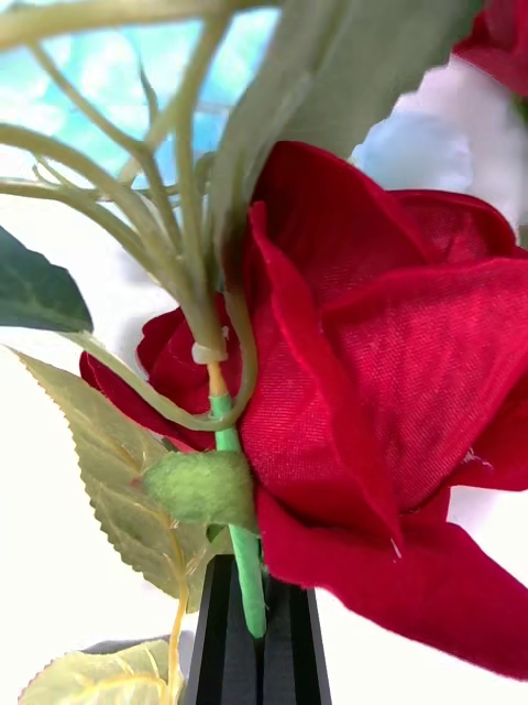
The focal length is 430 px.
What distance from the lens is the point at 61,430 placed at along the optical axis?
0.132 m

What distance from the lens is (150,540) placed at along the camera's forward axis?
12.9cm

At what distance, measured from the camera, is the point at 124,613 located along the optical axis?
0.424 feet

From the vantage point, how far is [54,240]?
0.436ft

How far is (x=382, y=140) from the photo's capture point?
12.5cm

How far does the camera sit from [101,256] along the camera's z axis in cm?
13.2

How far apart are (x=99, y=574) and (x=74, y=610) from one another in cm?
1.4

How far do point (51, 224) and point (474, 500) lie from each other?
0.150 meters

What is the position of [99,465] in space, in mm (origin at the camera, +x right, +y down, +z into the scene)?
(-49, 34, 130)

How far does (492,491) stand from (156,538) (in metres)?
0.098

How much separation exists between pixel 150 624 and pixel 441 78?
7.19 inches

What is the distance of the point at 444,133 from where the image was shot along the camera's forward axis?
12.3 cm

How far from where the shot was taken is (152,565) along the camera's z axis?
0.422 ft

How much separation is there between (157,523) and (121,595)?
0.025 m

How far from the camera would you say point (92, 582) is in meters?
0.130

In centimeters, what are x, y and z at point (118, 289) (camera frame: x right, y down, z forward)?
(-4.4, -1.9, 13.1)

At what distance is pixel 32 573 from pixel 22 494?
2.5 cm

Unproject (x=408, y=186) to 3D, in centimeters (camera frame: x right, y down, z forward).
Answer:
(4.2, -4.8, 12.4)
